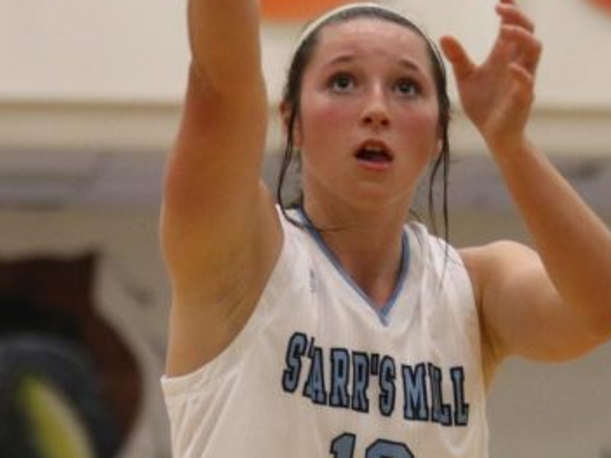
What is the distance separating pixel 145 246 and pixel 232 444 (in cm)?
1720

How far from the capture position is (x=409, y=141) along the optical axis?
653 centimetres

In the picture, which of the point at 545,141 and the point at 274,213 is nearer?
the point at 274,213

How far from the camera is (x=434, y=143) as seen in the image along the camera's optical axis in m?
6.65

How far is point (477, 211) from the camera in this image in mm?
23386

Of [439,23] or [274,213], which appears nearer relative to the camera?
[274,213]

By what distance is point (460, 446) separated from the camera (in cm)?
655

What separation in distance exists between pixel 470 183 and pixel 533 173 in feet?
50.2

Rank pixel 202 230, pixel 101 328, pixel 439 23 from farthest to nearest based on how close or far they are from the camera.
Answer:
pixel 101 328 > pixel 439 23 > pixel 202 230

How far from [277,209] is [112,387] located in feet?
55.0

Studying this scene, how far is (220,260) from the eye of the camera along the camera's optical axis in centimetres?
636

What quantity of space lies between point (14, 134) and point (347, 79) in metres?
12.8

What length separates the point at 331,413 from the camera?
253 inches

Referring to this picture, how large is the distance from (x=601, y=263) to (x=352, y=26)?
451 millimetres

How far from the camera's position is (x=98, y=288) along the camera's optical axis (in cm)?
2354

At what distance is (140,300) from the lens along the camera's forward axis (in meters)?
23.5

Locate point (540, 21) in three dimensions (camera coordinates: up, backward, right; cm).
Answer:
(78, -1913, 88)

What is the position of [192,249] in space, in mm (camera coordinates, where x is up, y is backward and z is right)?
(-26, -6322, -141)

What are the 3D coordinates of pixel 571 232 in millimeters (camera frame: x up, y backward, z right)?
(-4, -6519, 342)

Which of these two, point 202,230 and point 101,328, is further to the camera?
point 101,328

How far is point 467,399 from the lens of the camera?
6.64 m

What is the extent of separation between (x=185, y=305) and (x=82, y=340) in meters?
17.0

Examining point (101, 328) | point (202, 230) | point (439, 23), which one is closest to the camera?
point (202, 230)
